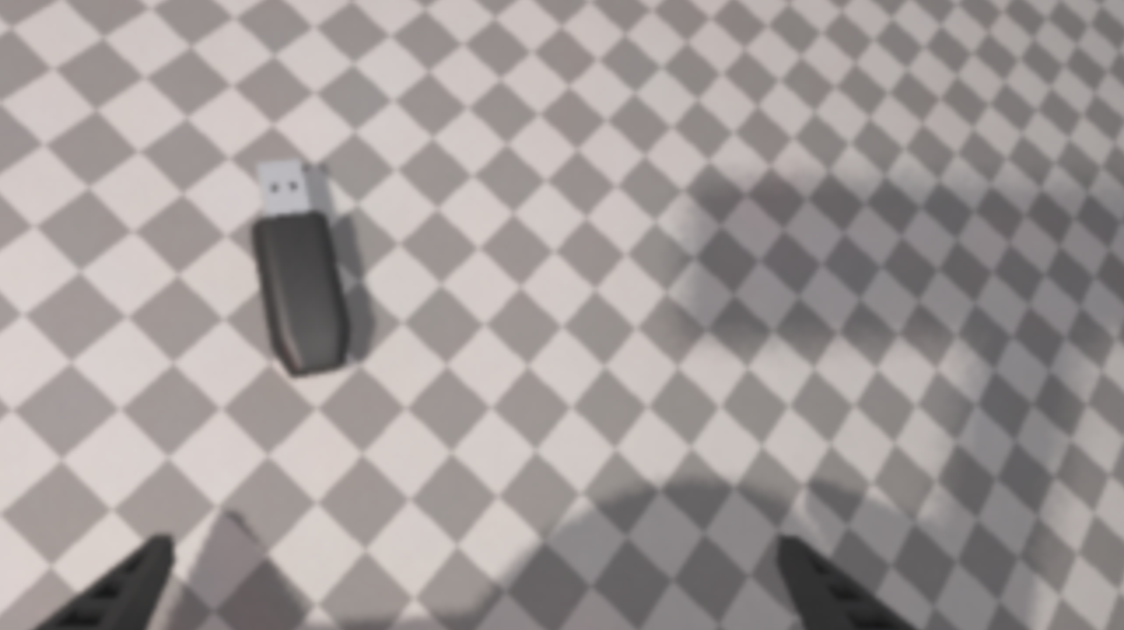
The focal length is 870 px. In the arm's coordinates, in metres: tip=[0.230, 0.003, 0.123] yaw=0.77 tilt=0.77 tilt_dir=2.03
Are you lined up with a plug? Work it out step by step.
Plug: pixel (299, 274)
Where the gripper would land, going straight down: (432, 560)
Offset right in the picture ≈ -0.028 m
Offset up in the picture ≈ 0.048 m
Picture right, in the arm's axes = (cos(yaw), sin(yaw)) = (cos(0.77), sin(0.77)) = (0.718, 0.696)
Picture up, in the arm's axes = (-sin(yaw), cos(yaw)) = (-0.696, 0.718)
Move = offset right × picture right + offset up × picture up = -0.028 × (0.718, 0.696) + 0.048 × (-0.696, 0.718) = (-0.054, 0.015) m
New position = tip + move = (0.230, 0.003) + (-0.054, 0.015) = (0.176, 0.018) m
Distance to move = √((-0.054)² + 0.015²) = 0.056 m
Lined up (within 0.02 m)? 0.056 ≥ 0.02, so no
